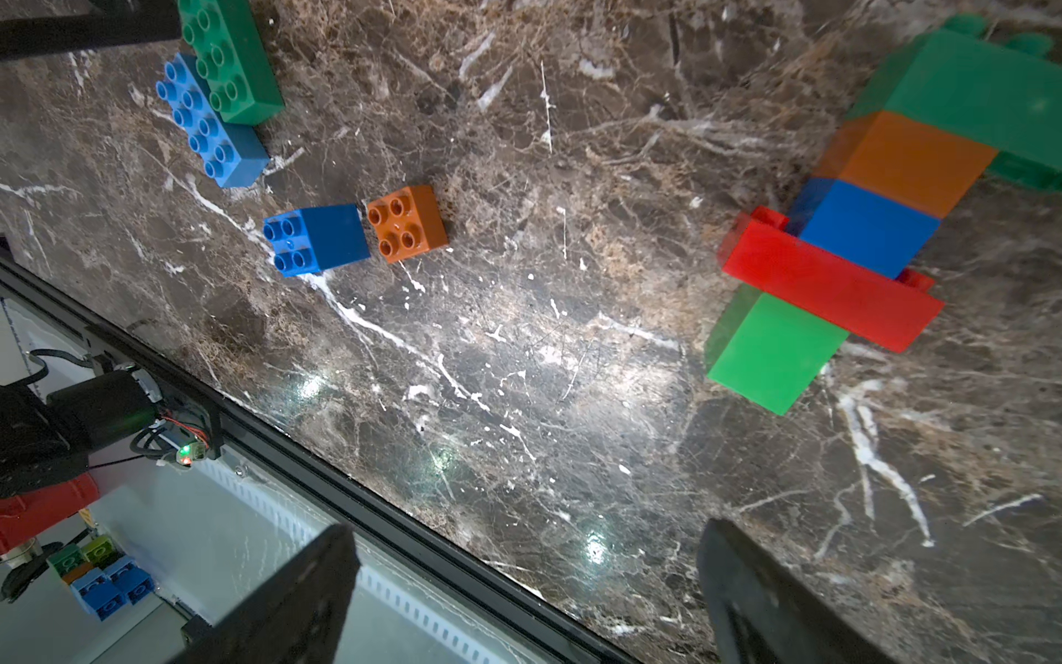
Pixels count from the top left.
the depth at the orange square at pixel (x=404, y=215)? About 19.6cm
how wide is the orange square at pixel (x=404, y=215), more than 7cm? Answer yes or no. No
